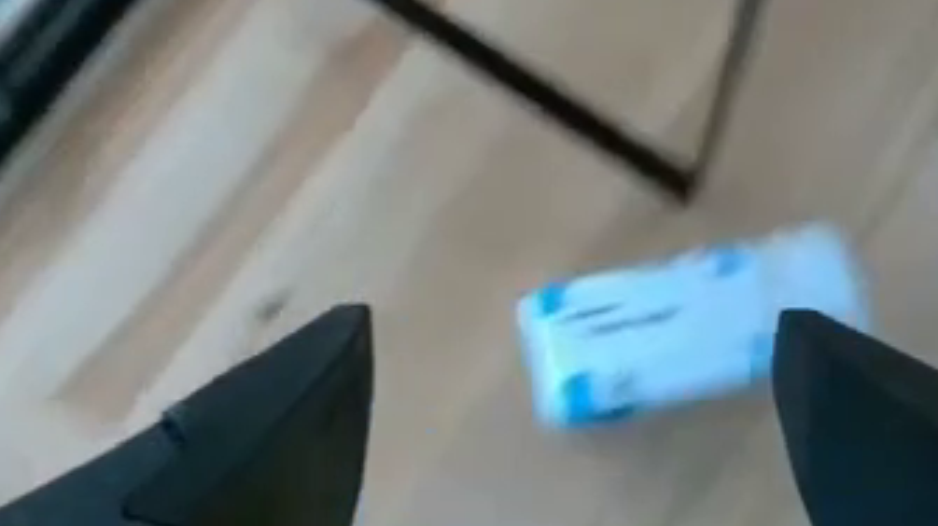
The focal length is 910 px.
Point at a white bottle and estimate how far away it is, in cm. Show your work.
Location: (645, 337)
Opposite edges: (528, 364), (860, 286)
Apparent size = √((860 − 528)² + (364 − 286)²) = 341 px
True size ≈ 8.7 cm
Distance = focal length × true size / apparent size = 910 × 8.7 / 341 = 23.2 cm
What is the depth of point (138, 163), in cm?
30.9
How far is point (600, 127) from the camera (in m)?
0.292
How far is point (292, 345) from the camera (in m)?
0.092
